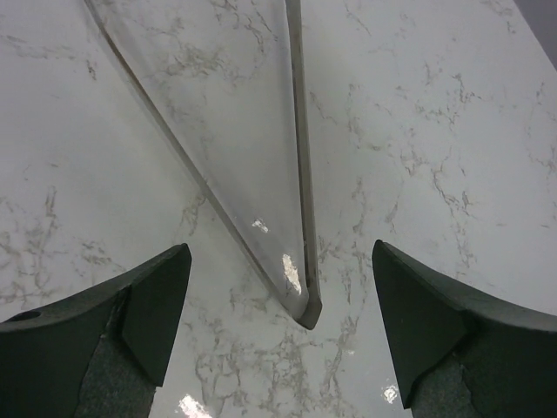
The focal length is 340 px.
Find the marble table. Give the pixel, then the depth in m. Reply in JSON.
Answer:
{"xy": [453, 131], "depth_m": 0.271}

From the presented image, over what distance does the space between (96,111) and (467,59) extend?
28.2 centimetres

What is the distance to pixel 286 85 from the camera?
241mm

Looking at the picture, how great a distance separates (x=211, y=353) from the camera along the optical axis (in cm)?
22.6

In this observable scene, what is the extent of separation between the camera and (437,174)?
0.27 meters

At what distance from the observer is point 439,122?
0.881ft

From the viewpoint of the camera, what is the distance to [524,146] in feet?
0.94

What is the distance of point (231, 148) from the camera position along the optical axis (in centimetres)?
23.2

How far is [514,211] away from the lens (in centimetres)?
28.3

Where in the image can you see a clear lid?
[244,131]

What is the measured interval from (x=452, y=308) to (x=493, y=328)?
0.053 ft

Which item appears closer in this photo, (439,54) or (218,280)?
(218,280)

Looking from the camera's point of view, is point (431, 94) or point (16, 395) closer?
point (16, 395)

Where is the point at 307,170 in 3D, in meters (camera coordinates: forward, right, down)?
(0.243, 0.017, -0.029)

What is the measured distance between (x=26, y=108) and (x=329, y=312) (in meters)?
0.23

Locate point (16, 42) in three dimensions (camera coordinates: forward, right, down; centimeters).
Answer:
(20.5, -16.1, -10.2)

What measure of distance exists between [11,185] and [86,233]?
5.1 centimetres

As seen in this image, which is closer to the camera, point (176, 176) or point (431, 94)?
point (176, 176)

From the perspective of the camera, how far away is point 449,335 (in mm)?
82
